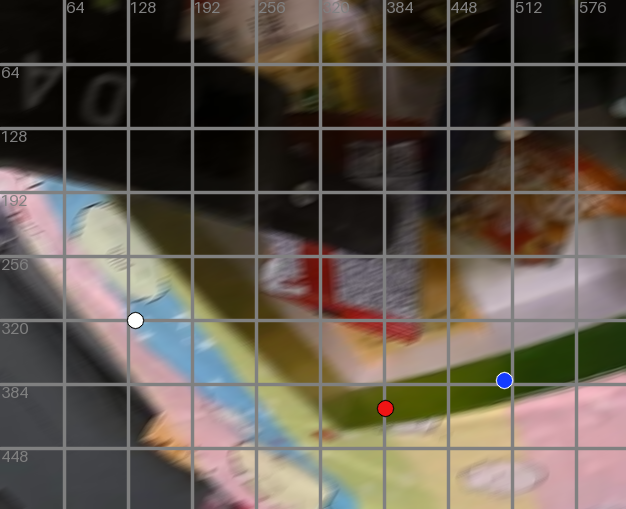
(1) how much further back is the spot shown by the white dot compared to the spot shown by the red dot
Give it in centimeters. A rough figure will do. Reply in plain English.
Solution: From the camera, the spot shown by the white dot is more distant than the spot shown by the red dot by 20 cm.
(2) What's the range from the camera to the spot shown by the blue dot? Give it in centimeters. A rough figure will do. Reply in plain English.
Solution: The camera's distance to the spot shown by the blue dot comes out to 18 cm.
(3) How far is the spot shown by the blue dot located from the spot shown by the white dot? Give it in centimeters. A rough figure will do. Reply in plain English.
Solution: Measured in 3D, the distance from the spot shown by the blue dot to the spot shown by the white dot is 39 cm.
